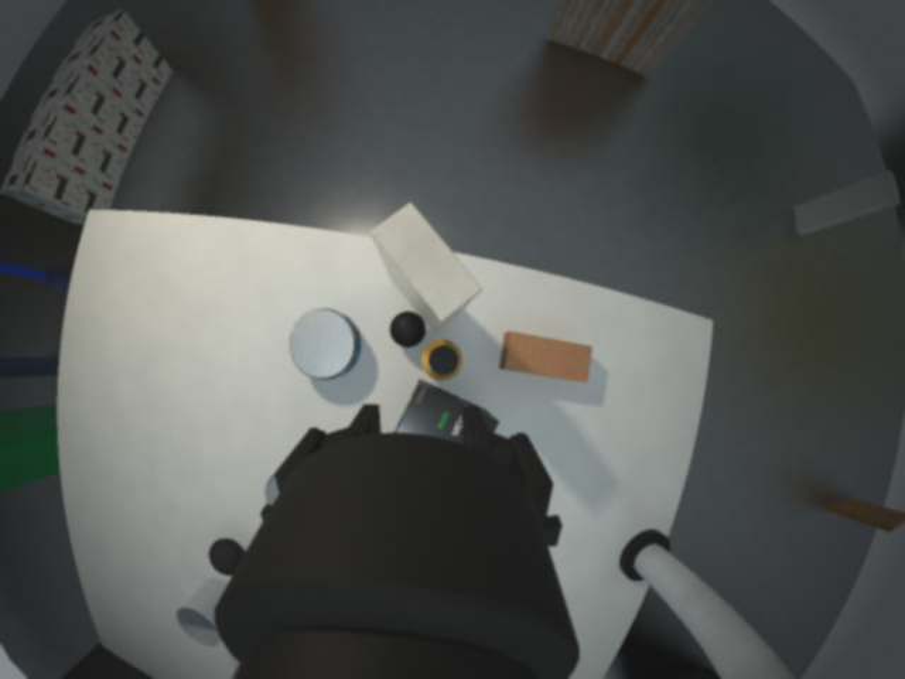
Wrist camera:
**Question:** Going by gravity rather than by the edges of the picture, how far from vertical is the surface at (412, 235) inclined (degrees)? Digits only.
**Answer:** 90

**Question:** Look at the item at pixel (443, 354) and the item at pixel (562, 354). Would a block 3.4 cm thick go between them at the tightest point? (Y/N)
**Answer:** Y

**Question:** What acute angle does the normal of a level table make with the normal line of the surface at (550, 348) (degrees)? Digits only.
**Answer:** 0

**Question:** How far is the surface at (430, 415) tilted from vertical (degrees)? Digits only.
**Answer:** 90

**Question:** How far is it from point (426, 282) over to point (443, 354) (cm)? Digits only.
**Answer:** 11.0

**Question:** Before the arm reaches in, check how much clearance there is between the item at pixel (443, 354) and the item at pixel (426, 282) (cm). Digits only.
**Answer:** 0.9

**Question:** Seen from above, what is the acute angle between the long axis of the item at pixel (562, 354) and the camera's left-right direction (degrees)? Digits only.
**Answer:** 10

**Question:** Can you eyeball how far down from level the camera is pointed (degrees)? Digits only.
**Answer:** 85

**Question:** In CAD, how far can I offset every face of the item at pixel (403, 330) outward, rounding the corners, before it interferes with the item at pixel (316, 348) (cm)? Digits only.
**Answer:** 3.8

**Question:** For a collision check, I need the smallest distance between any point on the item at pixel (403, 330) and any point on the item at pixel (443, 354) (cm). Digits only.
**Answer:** 0.8

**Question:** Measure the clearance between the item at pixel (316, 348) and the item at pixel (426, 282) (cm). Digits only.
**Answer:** 6.8

